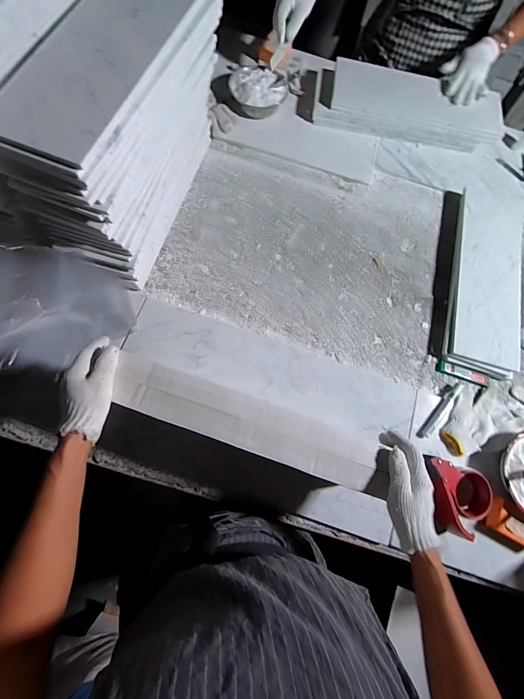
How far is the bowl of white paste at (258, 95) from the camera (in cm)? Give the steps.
Opposite edges: (229, 90), (288, 90)
Physical size ≈ 15.8 cm
Size in pixels = 288 − 229 = 59 px
Focal length ≈ 300 px
Depth = focal length × physical size ÷ size in pixels = 300 × 15.8 ÷ 59 = 80.3 cm
